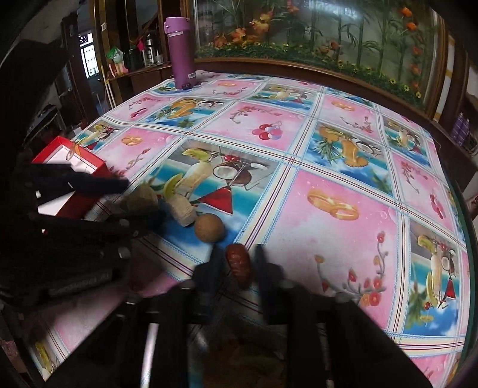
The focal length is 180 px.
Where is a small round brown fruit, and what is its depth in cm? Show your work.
Pixel: (209, 229)
Edges: (194, 228), (224, 228)
Size in pixels = 224 - 194 = 30 px
True size ≈ 2.1 cm
Depth = focal length × true size / size in pixels = 180 × 2.1 / 30 = 12.6 cm
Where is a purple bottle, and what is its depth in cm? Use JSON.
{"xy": [186, 67], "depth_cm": 37.4}
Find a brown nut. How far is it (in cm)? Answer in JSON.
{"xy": [238, 258], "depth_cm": 11.2}
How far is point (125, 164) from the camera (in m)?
0.205
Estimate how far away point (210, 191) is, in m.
0.168
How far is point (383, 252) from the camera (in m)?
0.119
